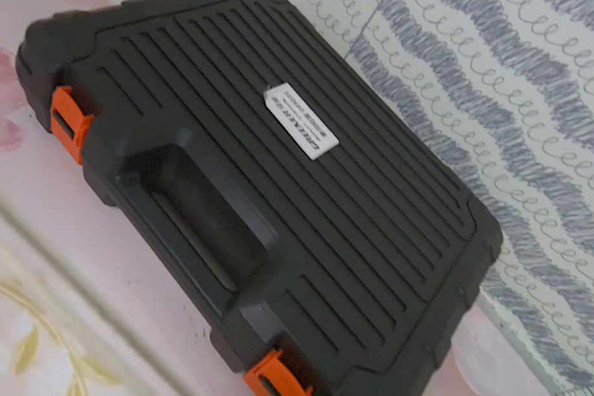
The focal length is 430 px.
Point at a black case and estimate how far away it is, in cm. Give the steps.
Location: (328, 257)
Edge pixels: (95, 11), (436, 368)
Apparent span = sqrt((436 - 95)^2 + (368 - 11)^2) = 494 px
Real span: about 35.3 cm
Depth = focal length * real span / apparent span = 430 * 35.3 / 494 = 30.7 cm
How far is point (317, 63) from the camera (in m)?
0.425
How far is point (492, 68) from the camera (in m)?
0.402
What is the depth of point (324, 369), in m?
0.258
